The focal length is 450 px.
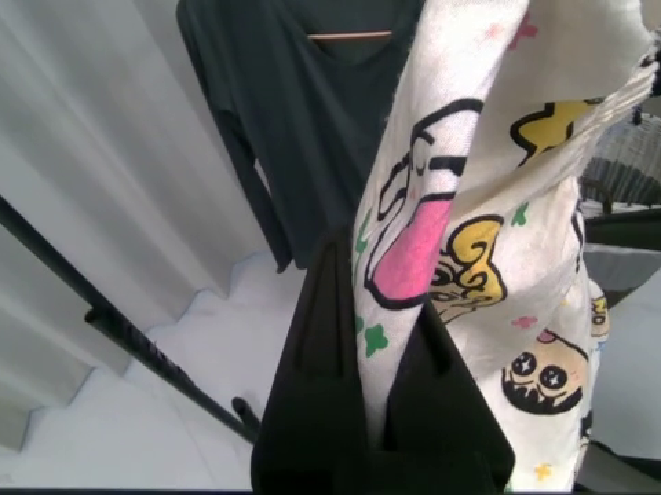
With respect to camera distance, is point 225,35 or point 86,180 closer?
point 225,35

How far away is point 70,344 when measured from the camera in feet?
4.23

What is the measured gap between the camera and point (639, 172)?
3.525 ft

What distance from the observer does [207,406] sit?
845 mm

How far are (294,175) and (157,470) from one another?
3.060ft

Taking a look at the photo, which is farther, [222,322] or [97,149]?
[222,322]

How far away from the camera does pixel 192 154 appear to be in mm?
1274

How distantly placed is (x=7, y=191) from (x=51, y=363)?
0.58 metres

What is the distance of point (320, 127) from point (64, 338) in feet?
3.44

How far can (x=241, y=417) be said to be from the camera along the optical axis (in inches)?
47.71

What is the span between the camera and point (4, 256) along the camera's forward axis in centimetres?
108.7

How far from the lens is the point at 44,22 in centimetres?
89.6

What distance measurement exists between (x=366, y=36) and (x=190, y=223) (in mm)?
938

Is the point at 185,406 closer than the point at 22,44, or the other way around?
the point at 22,44

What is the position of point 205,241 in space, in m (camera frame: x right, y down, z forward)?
(-0.400, -0.019, 1.430)

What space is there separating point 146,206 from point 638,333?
4.215ft

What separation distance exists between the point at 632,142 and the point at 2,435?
6.173ft

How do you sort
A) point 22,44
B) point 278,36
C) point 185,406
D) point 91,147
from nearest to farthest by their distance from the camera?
point 278,36
point 22,44
point 91,147
point 185,406

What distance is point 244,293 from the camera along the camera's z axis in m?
1.52

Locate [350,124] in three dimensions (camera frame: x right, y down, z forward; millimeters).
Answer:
(31, -189, 690)

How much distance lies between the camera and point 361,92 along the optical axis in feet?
2.10

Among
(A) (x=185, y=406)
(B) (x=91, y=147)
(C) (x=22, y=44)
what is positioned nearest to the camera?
(C) (x=22, y=44)

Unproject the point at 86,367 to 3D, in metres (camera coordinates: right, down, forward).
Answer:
(-0.794, 0.393, 1.420)
